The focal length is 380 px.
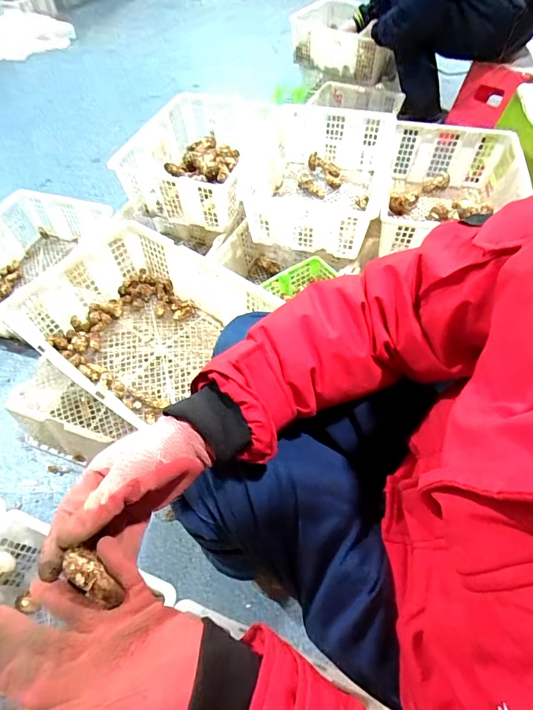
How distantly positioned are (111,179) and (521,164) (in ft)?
4.354

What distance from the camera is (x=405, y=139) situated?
111.3cm

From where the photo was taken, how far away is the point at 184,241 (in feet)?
4.344

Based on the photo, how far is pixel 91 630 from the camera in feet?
0.866

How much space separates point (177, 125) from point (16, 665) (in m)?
1.363

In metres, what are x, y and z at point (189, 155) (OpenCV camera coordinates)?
(-0.241, -0.622, 1.191)

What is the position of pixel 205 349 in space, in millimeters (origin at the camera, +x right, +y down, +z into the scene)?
(-137, -13, 854)

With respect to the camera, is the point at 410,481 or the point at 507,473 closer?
the point at 507,473

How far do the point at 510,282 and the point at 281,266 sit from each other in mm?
996

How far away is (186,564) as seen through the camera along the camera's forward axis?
777mm

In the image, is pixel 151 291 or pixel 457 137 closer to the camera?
pixel 151 291

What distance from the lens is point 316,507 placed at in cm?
36.6

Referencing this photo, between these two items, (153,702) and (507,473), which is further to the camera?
(153,702)

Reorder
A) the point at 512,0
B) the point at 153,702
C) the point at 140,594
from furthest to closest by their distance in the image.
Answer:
the point at 512,0 > the point at 140,594 > the point at 153,702

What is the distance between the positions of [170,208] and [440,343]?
95.7 centimetres

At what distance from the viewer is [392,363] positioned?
40.4 cm

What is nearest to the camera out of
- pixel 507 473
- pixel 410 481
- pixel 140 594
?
pixel 507 473

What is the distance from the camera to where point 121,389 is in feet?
2.616

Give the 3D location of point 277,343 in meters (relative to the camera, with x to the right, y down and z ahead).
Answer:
(0.010, -0.010, 0.356)

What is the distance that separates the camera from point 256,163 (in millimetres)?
1282

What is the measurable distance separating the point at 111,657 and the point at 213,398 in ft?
0.609

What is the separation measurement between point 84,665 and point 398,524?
0.895 ft

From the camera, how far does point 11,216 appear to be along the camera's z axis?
49.43 inches
